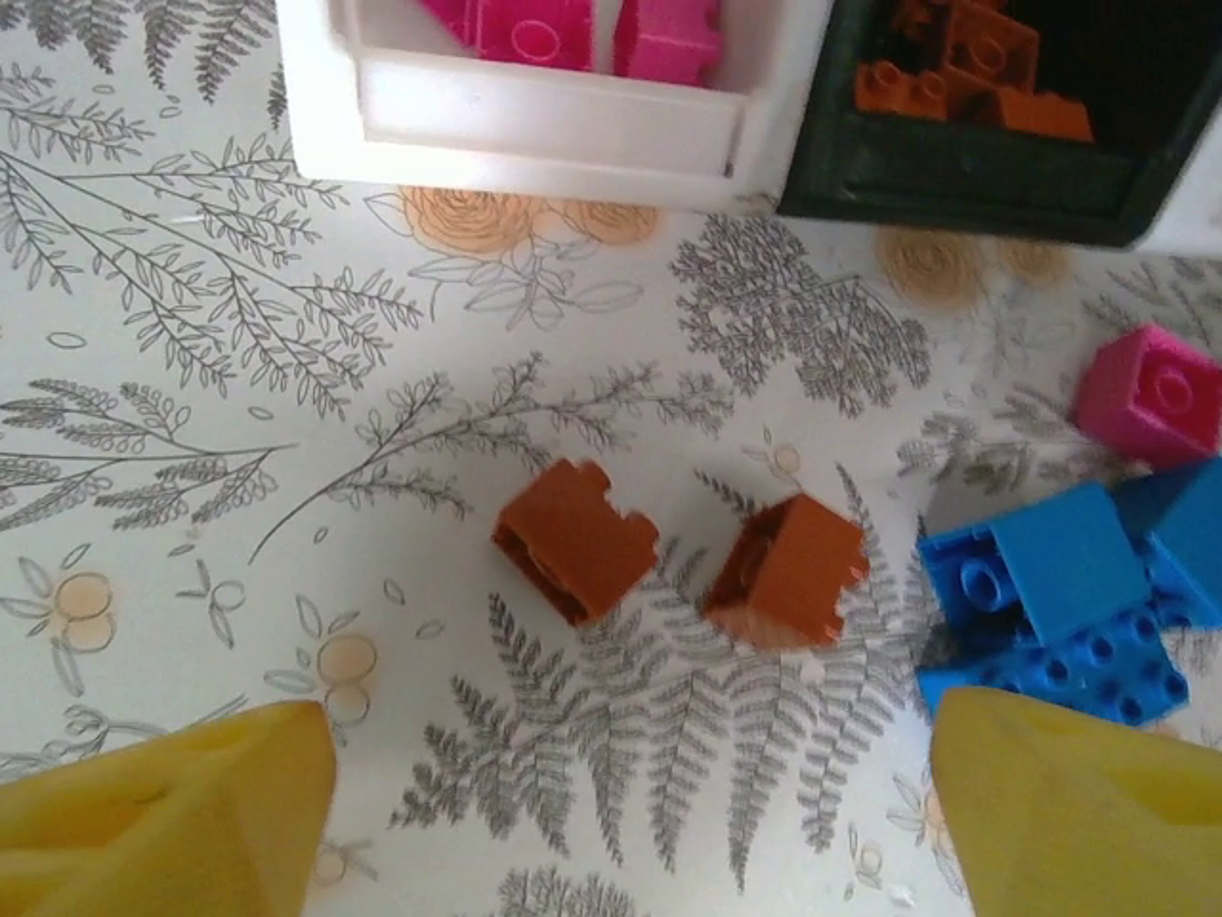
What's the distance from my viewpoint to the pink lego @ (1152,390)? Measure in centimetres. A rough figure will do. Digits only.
22
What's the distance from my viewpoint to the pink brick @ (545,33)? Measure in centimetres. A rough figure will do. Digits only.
20
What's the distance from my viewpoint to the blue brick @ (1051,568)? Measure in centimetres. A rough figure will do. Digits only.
18
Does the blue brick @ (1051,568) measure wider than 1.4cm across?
yes
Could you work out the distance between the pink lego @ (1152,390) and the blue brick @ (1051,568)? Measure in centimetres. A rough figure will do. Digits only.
8
